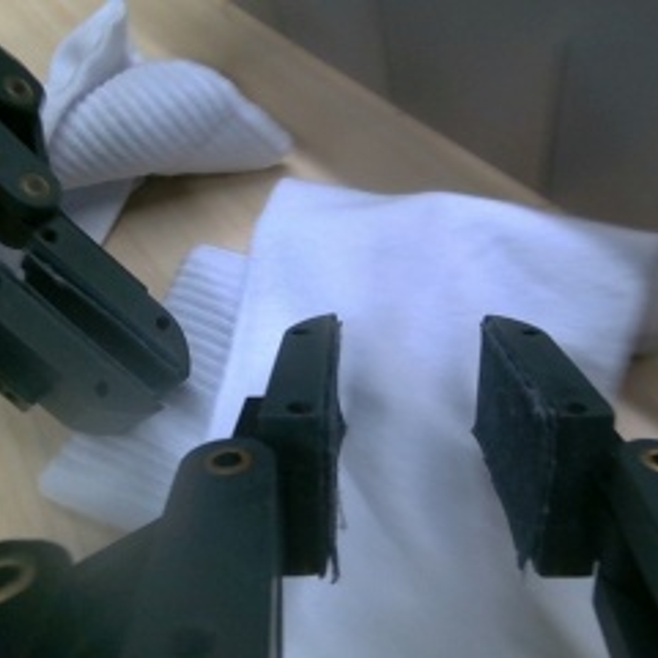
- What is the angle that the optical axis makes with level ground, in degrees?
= 56
